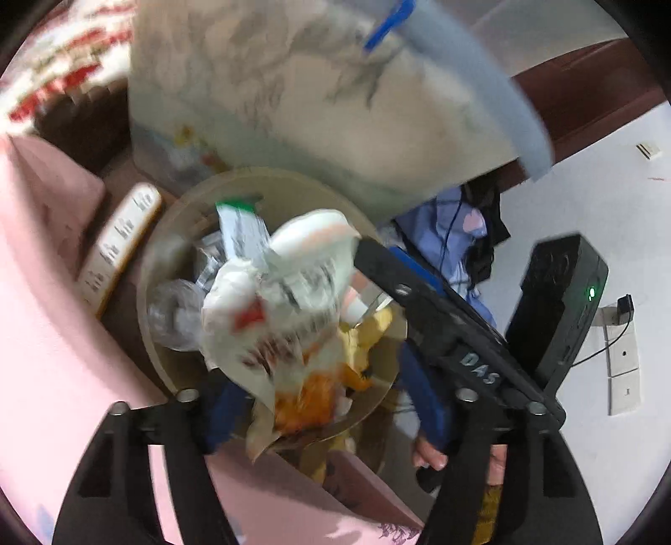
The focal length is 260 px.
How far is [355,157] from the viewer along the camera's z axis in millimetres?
203

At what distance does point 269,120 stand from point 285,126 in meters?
0.016

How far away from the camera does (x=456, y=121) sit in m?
0.143

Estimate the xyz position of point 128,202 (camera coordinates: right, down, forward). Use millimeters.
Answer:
(-292, -117, 278)

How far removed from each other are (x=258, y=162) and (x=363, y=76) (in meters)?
0.136

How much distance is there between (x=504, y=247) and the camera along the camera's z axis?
28.62 inches

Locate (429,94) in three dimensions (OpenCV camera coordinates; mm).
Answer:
(68, -128, 131)

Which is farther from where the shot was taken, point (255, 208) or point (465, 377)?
point (255, 208)

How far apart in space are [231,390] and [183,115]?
10.70 inches

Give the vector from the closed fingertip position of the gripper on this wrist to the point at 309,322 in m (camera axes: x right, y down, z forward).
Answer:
(-0.010, -0.014, 0.004)

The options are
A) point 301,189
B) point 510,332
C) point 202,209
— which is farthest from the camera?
point 301,189

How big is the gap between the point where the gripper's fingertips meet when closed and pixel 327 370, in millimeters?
26

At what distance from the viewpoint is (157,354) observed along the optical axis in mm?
116

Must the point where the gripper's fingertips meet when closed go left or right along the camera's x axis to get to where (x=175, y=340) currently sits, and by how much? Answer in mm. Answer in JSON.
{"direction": "left", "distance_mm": 85}

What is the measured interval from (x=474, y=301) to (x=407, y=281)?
2.202ft

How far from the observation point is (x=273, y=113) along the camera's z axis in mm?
179

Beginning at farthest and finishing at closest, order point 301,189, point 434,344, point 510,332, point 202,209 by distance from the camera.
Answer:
point 301,189 > point 202,209 > point 510,332 > point 434,344

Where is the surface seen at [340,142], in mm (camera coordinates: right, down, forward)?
(9, -116, 191)

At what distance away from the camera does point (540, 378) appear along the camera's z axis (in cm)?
9.3

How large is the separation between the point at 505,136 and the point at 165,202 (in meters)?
0.436

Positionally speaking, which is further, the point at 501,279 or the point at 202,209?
the point at 501,279

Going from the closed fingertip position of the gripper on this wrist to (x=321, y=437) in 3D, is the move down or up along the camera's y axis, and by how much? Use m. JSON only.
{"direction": "down", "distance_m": 0.071}

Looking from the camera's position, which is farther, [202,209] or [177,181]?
[177,181]

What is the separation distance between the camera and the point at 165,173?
29.7 centimetres

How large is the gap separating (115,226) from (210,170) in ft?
0.537

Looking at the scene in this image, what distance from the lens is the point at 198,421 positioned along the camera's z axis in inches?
2.65

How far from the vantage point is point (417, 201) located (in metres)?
0.246
